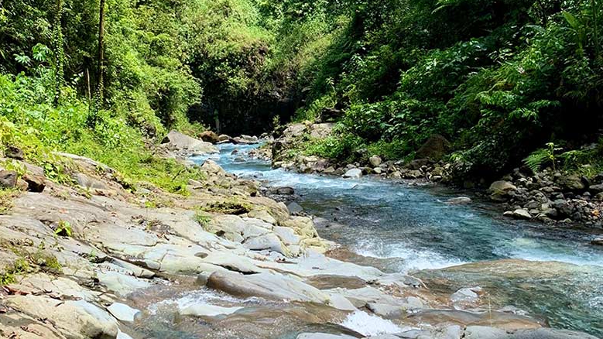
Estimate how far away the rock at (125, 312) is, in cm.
521.5
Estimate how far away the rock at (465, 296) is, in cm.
679.3
